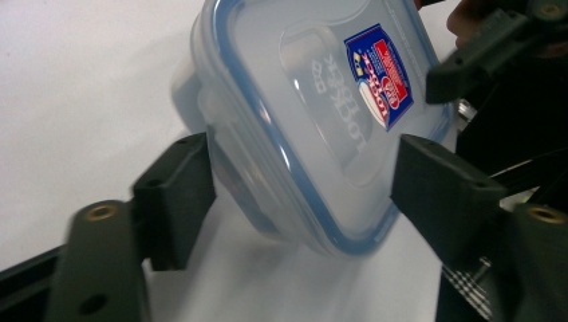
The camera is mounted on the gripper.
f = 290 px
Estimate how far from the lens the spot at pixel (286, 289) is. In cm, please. 12.0
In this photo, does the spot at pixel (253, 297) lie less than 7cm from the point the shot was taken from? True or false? false
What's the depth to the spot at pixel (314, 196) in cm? 7.9
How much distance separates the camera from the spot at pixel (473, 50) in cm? 11.0
